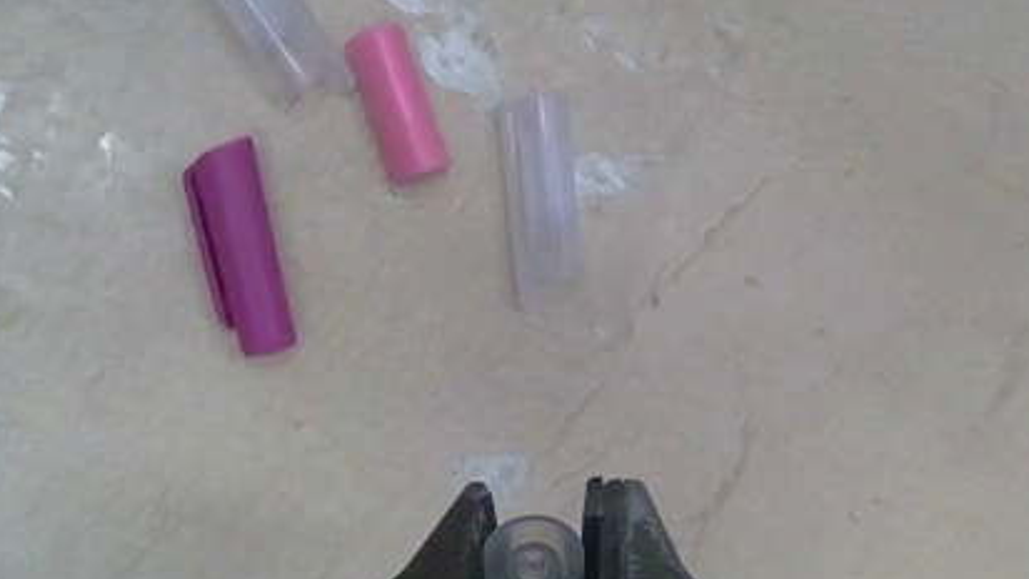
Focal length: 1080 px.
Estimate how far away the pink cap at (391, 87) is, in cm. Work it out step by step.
Physical span ≈ 3.1 cm
Endpoints: (372, 29), (422, 178)
Apparent span = sqrt((422 - 372)^2 + (178 - 29)^2) = 157 px
Depth = focal length * physical span / apparent span = 1080 * 3.1 / 157 = 21.3 cm
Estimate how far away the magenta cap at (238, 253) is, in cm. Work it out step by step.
Physical span ≈ 4.1 cm
Endpoints: (216, 148), (261, 355)
Apparent span = sqrt((261 - 216)^2 + (355 - 148)^2) = 212 px
Depth = focal length * physical span / apparent span = 1080 * 4.1 / 212 = 20.9 cm
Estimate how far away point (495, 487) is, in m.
0.236
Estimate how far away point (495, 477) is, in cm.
23.5
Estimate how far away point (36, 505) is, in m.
0.208
